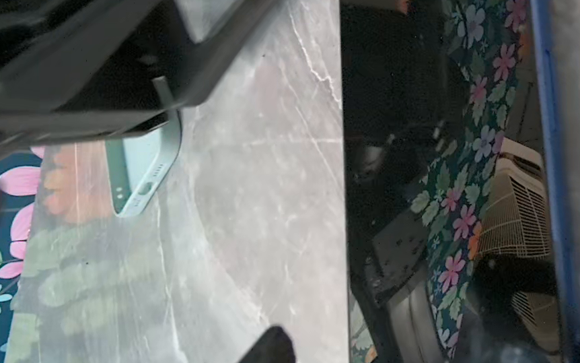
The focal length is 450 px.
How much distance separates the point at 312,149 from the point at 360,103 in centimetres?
3.6

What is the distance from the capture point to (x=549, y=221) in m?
0.09

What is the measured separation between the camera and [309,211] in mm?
167

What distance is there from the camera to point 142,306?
11.26 inches

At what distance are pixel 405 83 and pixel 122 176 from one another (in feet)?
0.74

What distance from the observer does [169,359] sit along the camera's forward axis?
258mm

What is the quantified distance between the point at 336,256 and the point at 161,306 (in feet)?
0.45

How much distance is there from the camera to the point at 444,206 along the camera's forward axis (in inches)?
4.33

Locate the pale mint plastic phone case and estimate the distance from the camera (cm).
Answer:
(140, 168), 28.6 cm

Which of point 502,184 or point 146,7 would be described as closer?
point 502,184

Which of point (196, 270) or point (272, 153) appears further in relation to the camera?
point (196, 270)

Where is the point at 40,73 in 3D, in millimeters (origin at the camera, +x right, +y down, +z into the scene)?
(-60, -27, 136)

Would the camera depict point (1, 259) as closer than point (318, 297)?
No

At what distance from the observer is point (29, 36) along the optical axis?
5.34 inches

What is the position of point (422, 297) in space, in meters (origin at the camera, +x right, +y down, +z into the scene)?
(0.034, 0.028, 0.118)

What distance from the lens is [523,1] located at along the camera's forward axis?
9.0 centimetres

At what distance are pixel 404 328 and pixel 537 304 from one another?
40 millimetres

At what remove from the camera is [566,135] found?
3.48 inches
